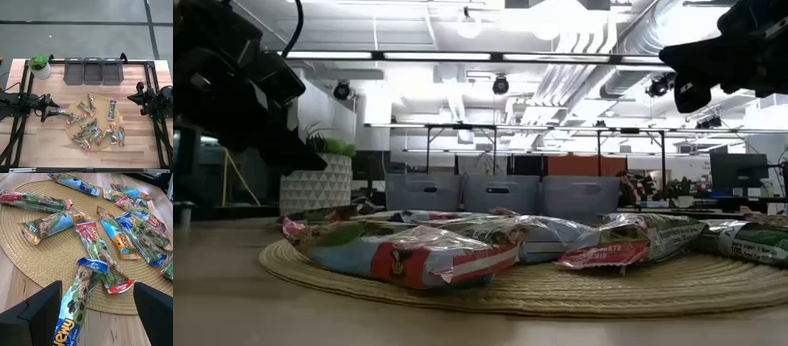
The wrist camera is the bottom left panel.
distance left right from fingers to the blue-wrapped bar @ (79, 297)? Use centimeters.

left 1.8 cm

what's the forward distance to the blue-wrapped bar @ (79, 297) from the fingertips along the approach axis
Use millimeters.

roughly 45 mm

